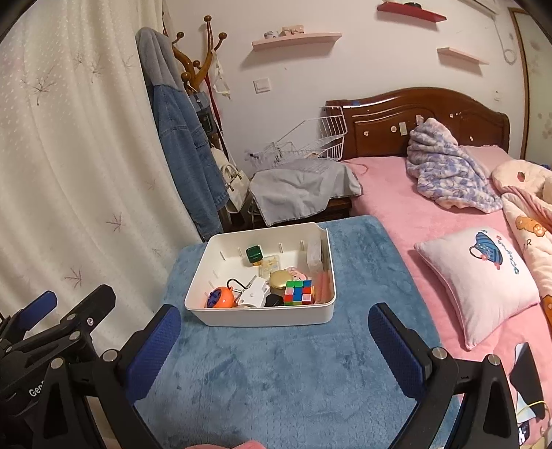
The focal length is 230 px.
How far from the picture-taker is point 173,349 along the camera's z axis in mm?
420

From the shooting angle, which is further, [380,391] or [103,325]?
[103,325]

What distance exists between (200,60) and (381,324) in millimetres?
1433

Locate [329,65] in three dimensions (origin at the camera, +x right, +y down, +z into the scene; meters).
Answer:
(0.317, -0.952, 1.076)

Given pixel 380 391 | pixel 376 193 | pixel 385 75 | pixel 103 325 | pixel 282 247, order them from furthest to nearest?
pixel 385 75 → pixel 376 193 → pixel 282 247 → pixel 103 325 → pixel 380 391

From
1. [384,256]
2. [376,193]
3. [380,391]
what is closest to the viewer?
[380,391]

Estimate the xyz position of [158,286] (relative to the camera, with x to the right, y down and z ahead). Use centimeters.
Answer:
(-35.8, 18.2, 60.0)

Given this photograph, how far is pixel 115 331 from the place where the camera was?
39.3cm

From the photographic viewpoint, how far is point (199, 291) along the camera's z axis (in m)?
0.489

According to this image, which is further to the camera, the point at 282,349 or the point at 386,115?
the point at 386,115

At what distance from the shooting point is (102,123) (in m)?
0.452

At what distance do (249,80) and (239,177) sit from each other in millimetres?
610

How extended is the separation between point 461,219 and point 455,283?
442 millimetres

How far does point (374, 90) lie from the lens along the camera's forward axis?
114.2 centimetres

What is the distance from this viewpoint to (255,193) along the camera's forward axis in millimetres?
1076

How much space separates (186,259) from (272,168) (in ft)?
2.346

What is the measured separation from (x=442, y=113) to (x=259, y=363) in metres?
1.689

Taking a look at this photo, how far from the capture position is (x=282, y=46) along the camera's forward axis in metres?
1.010

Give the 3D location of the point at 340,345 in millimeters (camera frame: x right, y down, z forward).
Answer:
(123, 225, 371)

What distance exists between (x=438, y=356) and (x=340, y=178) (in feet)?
3.475

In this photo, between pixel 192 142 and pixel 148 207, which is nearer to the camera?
pixel 148 207

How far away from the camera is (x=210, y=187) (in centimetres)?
92.2

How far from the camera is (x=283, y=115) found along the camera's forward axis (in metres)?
1.258
